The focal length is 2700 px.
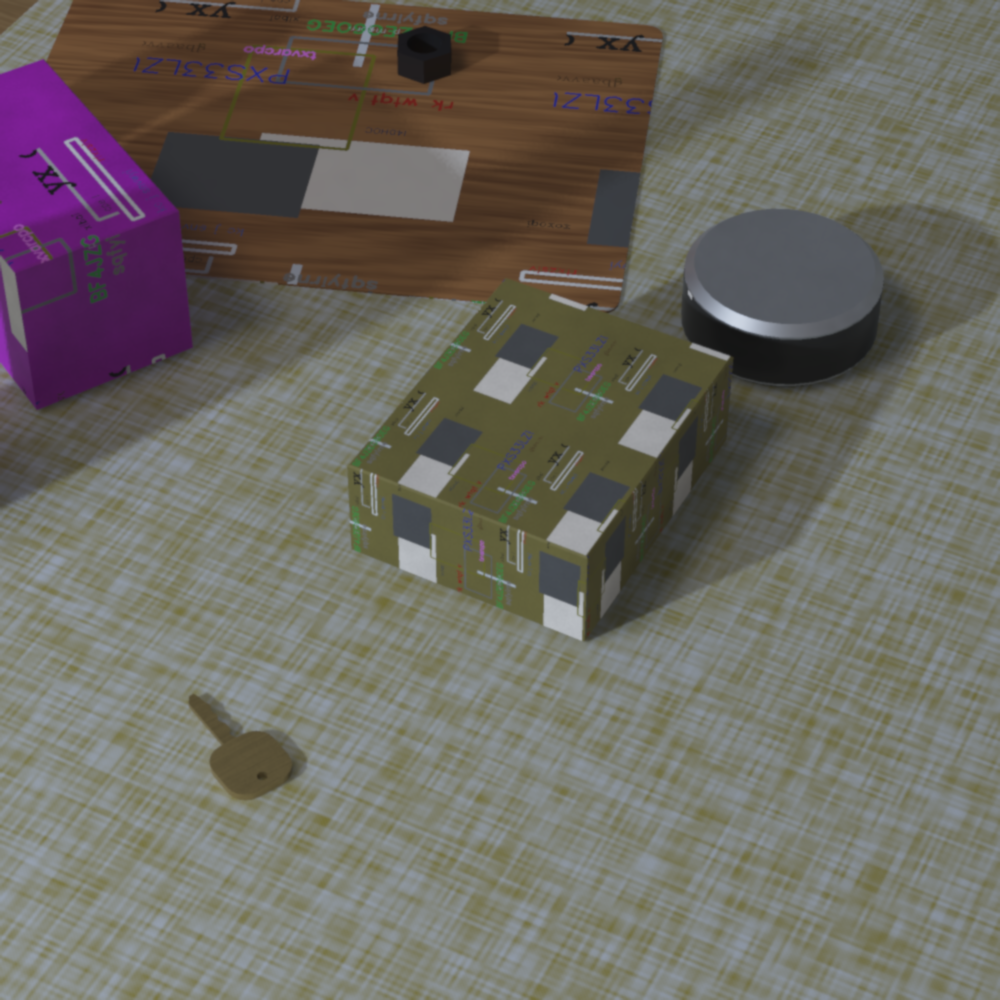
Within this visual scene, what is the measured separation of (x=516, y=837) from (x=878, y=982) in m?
0.139

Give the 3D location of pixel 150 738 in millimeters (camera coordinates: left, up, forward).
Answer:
(130, -89, 1005)

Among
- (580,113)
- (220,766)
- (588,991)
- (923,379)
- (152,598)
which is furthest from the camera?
(580,113)

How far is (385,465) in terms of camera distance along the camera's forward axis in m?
1.042

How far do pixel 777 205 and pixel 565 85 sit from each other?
0.132 meters

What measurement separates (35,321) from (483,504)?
211mm

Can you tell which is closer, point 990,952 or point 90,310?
point 990,952

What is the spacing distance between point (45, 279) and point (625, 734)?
0.302 m

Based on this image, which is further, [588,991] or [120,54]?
[120,54]

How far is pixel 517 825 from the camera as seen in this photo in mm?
976

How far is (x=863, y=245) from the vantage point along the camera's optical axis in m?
1.157

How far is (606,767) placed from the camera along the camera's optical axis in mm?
996

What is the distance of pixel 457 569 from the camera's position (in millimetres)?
1049

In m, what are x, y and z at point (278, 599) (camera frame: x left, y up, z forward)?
(0.087, -0.039, 1.056)

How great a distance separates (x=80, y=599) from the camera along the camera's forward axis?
3.463 feet

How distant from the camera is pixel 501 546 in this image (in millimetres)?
1027

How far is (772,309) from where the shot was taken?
1.127m

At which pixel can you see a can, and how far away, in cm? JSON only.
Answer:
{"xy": [783, 296], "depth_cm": 113.3}
